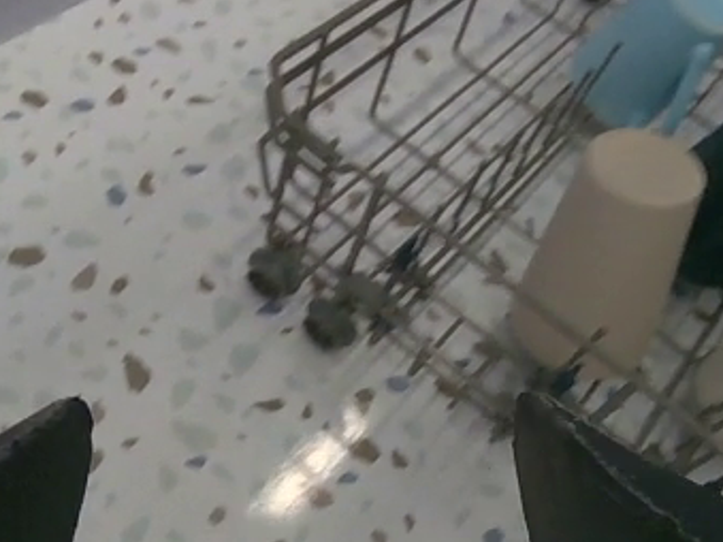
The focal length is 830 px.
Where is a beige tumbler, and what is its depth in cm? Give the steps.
Position in the image: (602, 265)
Edges: (547, 227), (672, 280)
Span in pixels = sqrt((672 - 547)^2 + (280 - 227)^2) = 136 px
Real span: about 7.2 cm
Distance from the camera = focal length * real span / span in pixels = 830 * 7.2 / 136 = 43.9 cm
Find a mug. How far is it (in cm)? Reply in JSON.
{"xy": [649, 52], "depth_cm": 58.5}
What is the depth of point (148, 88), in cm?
59.8
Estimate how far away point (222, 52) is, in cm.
63.7
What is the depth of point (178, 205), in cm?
54.8
